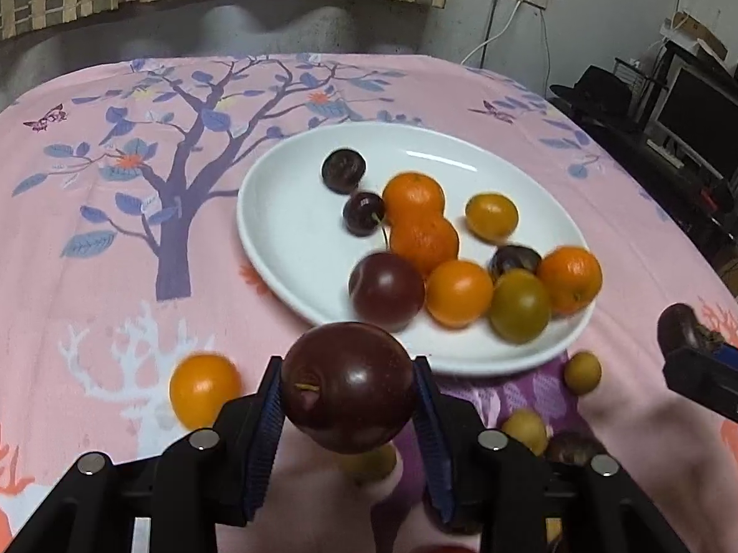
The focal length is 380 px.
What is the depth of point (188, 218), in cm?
26.2
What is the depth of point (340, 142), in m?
0.32
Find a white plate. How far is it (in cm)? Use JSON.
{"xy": [298, 244], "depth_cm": 25.1}
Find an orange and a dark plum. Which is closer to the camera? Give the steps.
Orange: at (457, 289), depth ≈ 19.7 cm
Dark plum: at (343, 168), depth ≈ 28.5 cm
Depths: 19.7 < 28.5
Closer: orange
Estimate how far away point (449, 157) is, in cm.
33.9
